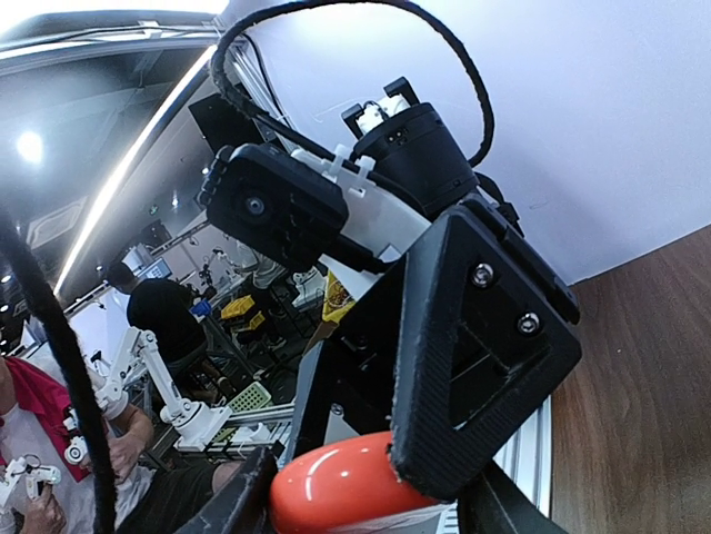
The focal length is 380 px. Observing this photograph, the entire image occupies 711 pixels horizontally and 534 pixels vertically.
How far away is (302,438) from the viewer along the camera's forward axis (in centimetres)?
11.2

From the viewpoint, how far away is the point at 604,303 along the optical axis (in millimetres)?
502

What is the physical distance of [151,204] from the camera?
11.876ft

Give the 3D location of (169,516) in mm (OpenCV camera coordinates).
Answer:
(-423, 555, 628)

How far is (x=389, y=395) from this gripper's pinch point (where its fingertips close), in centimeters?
5.9

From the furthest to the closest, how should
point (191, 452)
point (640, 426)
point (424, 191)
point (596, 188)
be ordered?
point (191, 452)
point (596, 188)
point (640, 426)
point (424, 191)

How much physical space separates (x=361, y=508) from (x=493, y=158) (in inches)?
24.77

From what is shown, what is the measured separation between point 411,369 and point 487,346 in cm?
4.1

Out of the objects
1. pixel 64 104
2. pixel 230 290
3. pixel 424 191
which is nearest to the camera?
pixel 424 191

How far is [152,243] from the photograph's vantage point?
3.69 m

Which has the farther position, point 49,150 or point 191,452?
point 49,150

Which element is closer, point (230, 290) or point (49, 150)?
point (49, 150)

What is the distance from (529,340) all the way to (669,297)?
1.626ft

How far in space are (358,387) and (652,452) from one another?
344mm

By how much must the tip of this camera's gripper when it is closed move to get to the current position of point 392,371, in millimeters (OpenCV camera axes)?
(11, -11, 57)

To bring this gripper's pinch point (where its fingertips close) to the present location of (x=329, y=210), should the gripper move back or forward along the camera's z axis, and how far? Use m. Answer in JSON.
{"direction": "forward", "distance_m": 0.042}

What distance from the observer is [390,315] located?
140mm

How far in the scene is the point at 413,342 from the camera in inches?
3.29

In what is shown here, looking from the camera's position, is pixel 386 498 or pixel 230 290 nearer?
pixel 386 498

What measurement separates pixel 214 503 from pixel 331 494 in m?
0.02

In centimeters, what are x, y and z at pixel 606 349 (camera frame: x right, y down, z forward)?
(33.0, 11.4, 42.5)

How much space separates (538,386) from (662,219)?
668 mm

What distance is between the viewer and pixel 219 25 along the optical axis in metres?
0.59

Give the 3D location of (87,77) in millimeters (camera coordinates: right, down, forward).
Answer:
(-1974, -1350, 1983)

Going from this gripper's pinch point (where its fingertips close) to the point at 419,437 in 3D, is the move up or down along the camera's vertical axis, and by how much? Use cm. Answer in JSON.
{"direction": "up", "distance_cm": 2.1}

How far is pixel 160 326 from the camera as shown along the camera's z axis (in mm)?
2449

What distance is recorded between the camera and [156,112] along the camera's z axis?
10.021 feet
